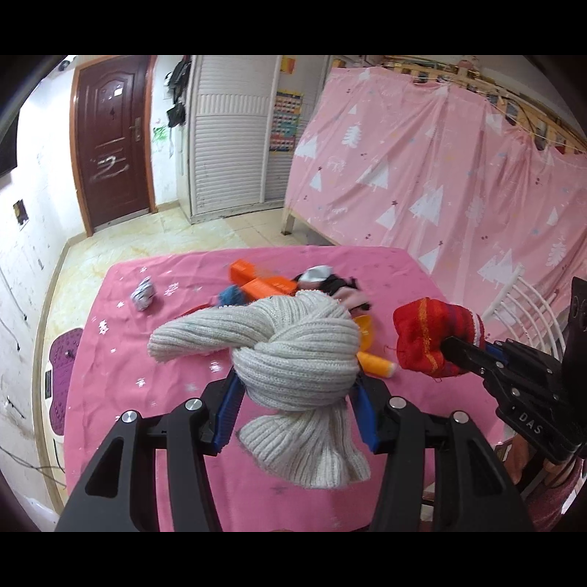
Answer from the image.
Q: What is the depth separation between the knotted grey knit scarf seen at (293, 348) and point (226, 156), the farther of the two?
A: About 152.1 centimeters.
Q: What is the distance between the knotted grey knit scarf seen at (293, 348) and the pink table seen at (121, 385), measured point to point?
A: About 20.3 centimeters.
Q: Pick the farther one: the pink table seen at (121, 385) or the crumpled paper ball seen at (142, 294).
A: The crumpled paper ball.
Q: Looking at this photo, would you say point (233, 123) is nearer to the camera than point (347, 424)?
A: No.
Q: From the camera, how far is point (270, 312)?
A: About 11.0 centimeters.
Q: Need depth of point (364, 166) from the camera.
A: About 113.2 centimeters.
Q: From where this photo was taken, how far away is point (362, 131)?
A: About 104.3 centimeters.
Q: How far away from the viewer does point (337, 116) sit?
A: About 110.8 centimeters.
